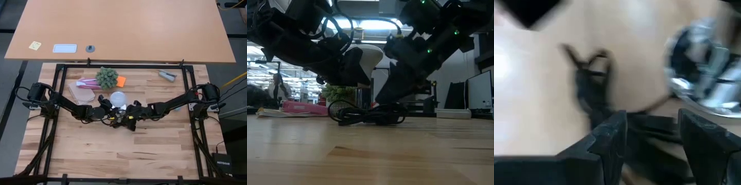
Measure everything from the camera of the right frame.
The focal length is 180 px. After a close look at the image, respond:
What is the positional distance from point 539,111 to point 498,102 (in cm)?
5.0

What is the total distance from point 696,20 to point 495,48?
234 millimetres

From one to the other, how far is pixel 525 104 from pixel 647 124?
121mm

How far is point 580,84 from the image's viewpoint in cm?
17.9

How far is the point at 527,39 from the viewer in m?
0.225

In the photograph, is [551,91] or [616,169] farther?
[551,91]

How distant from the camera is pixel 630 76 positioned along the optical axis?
17.1 cm

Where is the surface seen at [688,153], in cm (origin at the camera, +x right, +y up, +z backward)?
(3.6, -3.1, -9.0)

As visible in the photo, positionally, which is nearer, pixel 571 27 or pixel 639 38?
pixel 639 38

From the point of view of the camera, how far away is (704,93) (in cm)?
13.3

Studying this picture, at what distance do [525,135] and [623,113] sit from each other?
0.114m

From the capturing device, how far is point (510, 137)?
0.570 ft

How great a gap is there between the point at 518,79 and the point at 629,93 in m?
0.121

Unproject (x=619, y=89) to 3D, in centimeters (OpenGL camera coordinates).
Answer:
(0.2, 0.3, -16.8)

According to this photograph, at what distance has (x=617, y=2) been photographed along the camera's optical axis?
21.8cm

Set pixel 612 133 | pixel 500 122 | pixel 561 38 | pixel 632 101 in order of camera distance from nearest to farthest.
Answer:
pixel 612 133 → pixel 632 101 → pixel 500 122 → pixel 561 38

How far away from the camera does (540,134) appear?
168 millimetres

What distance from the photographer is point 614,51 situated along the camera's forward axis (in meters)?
0.188

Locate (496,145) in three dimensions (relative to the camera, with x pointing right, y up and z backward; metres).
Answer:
(-0.108, -0.048, -0.173)

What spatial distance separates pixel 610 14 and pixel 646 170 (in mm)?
171

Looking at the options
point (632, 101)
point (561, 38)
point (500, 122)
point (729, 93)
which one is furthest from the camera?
point (561, 38)

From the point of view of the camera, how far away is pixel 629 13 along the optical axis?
0.677 feet

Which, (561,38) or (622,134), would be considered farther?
(561,38)
